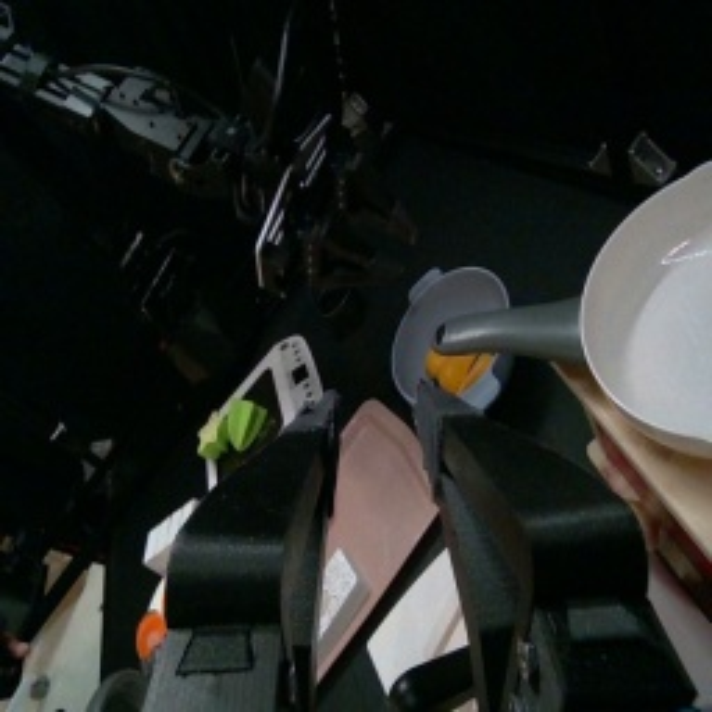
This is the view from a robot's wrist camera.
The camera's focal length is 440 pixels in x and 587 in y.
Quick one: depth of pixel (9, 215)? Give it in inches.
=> 27.1in
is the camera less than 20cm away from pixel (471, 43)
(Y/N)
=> N
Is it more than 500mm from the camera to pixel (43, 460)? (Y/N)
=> Y
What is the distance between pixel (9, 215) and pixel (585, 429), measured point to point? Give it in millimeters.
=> 838mm
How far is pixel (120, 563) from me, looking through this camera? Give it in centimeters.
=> 67.8cm
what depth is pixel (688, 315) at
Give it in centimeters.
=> 21.0cm
